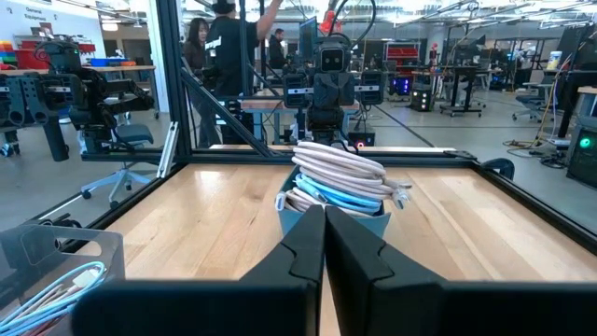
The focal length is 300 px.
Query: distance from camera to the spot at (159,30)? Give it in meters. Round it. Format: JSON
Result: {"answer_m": 0.69}
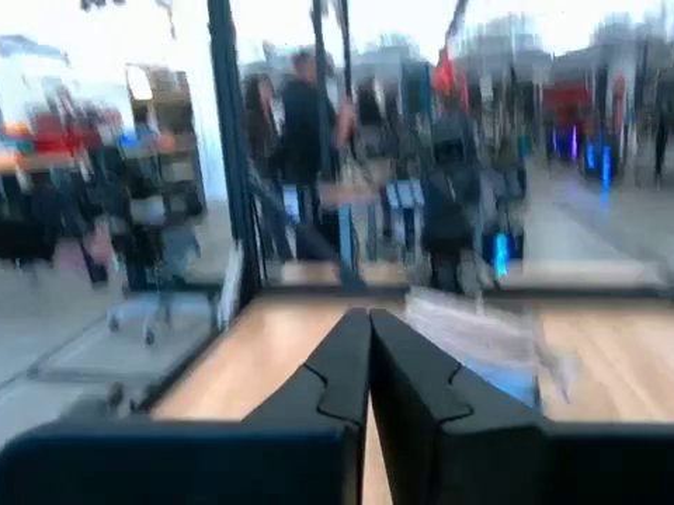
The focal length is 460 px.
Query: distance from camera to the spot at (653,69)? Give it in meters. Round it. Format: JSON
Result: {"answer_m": 4.66}
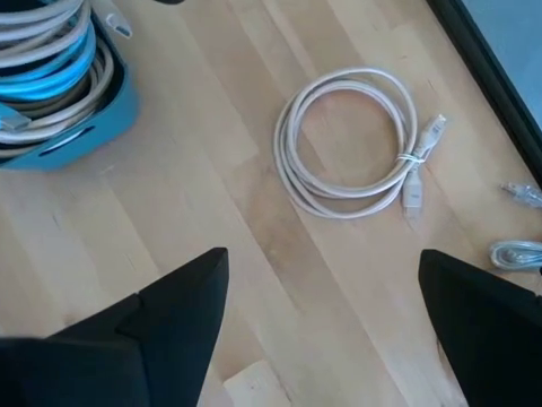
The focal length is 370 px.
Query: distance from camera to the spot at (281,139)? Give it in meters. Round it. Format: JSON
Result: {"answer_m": 0.36}
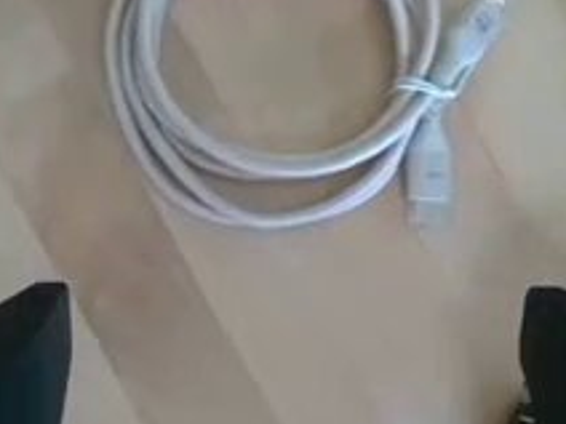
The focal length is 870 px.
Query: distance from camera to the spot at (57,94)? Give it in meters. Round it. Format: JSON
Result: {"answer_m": 0.35}
